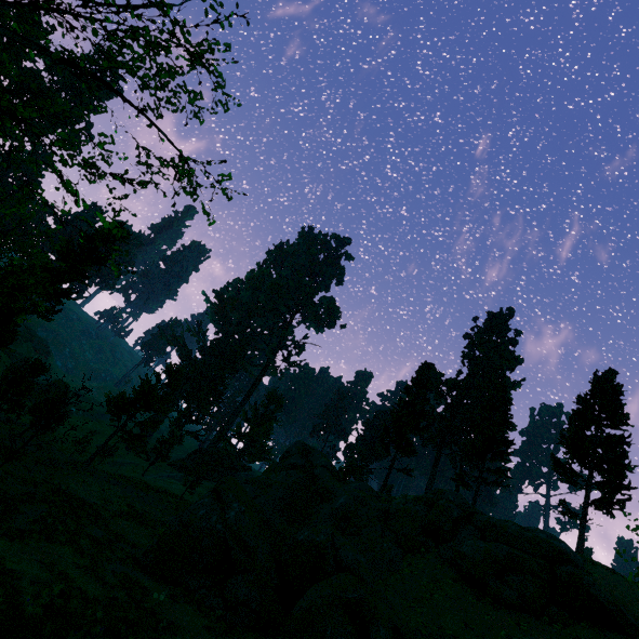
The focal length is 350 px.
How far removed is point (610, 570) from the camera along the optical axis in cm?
2091

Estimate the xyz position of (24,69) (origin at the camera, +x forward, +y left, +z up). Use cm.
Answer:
(5597, 4930, 4165)

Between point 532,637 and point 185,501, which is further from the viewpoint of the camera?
point 185,501

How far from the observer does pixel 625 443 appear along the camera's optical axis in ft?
91.0

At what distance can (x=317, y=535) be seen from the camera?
18.0 meters

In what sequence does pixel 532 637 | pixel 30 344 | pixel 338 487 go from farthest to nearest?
pixel 30 344 → pixel 338 487 → pixel 532 637

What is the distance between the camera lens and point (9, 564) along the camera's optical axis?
1001 centimetres

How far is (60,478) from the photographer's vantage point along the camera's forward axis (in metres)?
25.2

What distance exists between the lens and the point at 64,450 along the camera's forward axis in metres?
41.6

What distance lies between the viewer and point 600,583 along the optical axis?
1945cm

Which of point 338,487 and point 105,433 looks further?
point 105,433

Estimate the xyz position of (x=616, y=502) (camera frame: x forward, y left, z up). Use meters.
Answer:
(24.79, -20.70, -12.73)

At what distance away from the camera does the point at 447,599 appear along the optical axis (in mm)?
19545

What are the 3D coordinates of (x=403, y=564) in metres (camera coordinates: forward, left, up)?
(22.64, -5.37, -15.76)

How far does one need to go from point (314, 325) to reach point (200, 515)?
58.4 metres

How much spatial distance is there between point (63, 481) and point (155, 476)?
26395mm

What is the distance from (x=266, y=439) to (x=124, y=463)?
65.8ft

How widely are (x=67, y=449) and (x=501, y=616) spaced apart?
47222mm

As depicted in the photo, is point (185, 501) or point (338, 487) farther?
point (185, 501)

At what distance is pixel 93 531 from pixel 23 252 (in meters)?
22.5

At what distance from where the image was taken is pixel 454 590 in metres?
20.0

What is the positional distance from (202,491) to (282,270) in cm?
4633

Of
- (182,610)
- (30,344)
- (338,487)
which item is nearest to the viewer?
(182,610)
